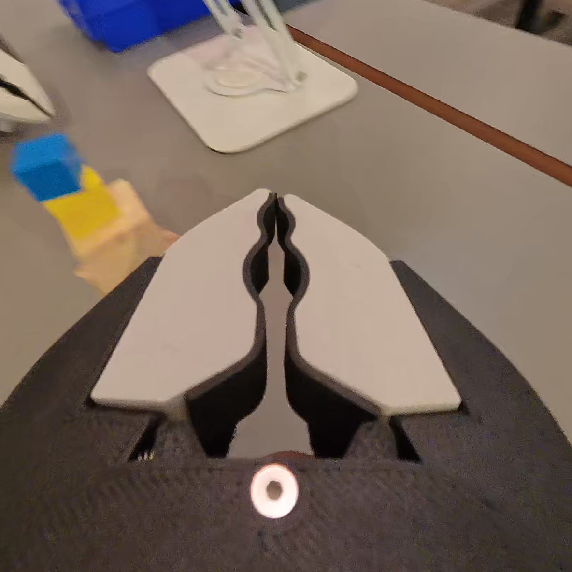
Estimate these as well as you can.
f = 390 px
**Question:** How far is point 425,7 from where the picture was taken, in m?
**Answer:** 0.445

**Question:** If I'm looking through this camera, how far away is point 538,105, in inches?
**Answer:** 12.9

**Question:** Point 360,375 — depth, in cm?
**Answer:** 7.3

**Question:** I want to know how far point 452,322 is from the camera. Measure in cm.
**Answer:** 8.3

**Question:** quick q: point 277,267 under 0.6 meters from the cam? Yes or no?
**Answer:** Yes.

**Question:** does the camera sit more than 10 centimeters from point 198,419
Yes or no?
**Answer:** No.

